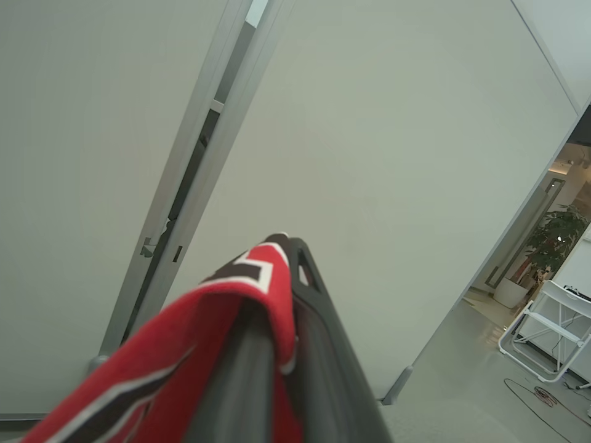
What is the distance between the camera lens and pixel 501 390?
1.91 meters

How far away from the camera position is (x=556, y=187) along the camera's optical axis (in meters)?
4.07

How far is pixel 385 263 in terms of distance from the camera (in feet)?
2.72

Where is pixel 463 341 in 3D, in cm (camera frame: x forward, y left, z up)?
(240.9, -132.1, -94.1)

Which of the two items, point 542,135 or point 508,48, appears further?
point 542,135

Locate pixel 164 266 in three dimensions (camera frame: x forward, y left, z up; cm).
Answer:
(55.1, 24.7, -8.5)

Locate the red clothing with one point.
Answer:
(243,274)

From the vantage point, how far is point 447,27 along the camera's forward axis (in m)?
0.62

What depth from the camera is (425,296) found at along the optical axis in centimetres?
99.5

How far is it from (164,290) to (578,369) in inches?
144.74

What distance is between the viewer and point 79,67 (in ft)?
1.22

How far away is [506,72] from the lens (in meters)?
0.75

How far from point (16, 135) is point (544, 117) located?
4.060 feet

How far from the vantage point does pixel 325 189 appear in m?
0.64

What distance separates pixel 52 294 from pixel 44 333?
8.7cm

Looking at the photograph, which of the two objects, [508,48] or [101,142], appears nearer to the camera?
[101,142]

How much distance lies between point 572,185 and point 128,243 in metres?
5.24

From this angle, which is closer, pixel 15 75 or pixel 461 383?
pixel 15 75
